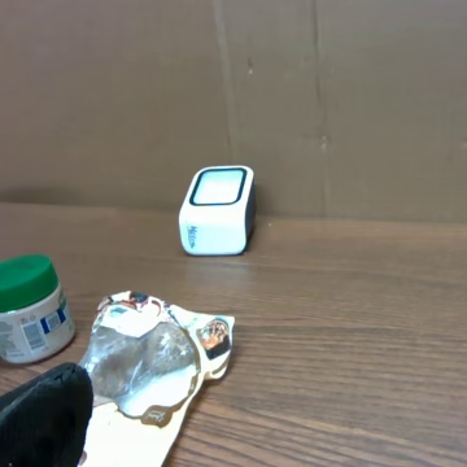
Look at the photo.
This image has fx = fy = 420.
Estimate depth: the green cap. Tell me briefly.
Around 37.2 centimeters.
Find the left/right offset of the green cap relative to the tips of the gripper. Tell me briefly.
Should be 24.9 centimeters left.
